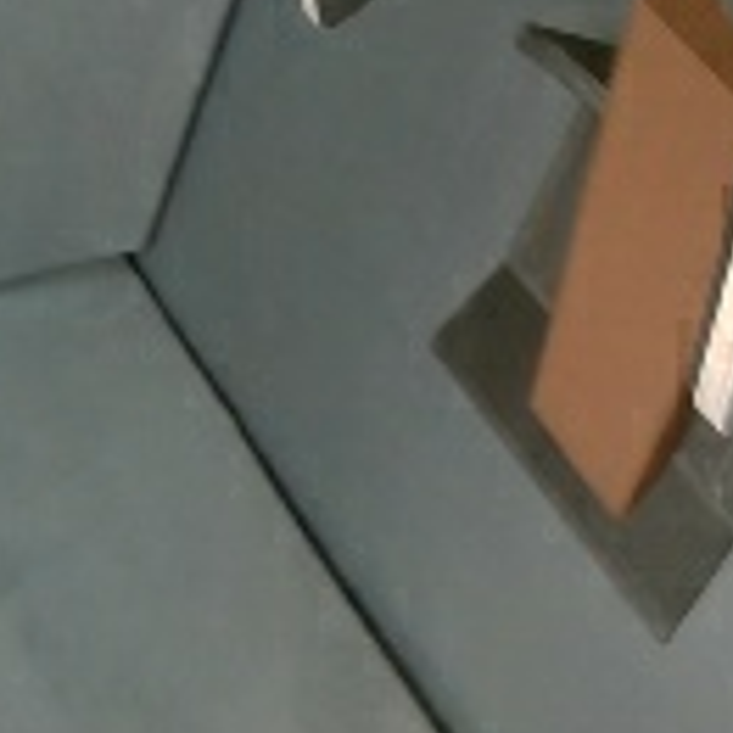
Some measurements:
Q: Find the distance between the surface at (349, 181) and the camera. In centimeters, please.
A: 39.8 cm
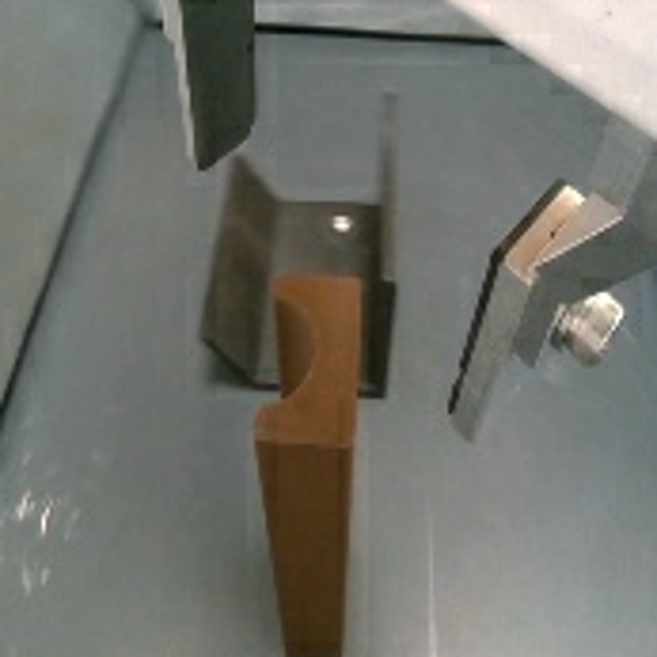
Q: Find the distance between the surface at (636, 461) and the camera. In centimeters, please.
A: 33.3 cm
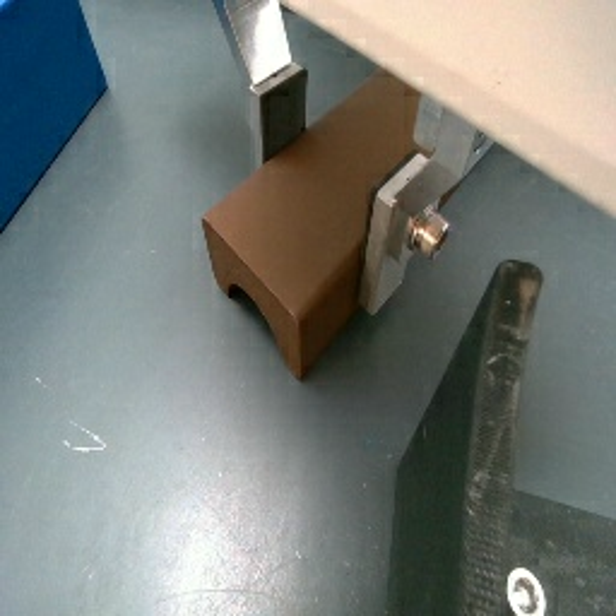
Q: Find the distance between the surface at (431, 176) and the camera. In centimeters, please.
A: 9.8 cm
